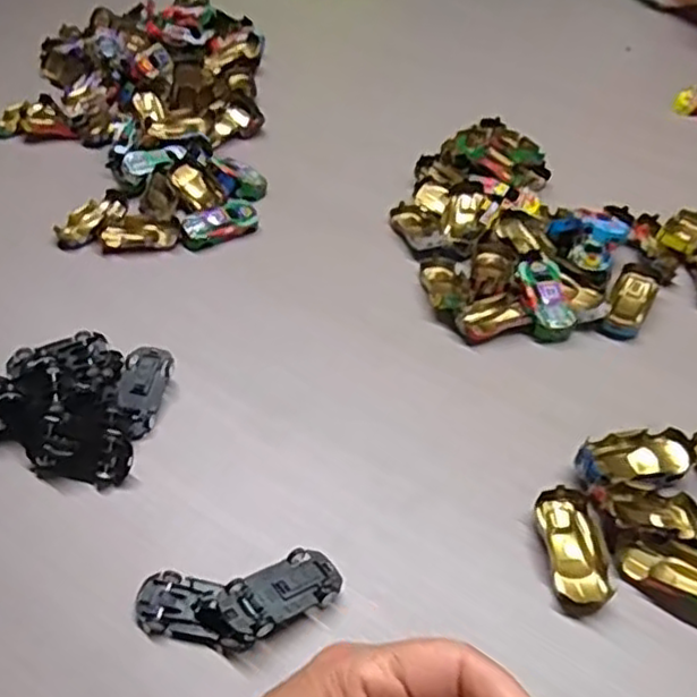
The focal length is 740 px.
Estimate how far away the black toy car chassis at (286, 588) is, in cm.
37.5
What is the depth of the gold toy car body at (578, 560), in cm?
38.8
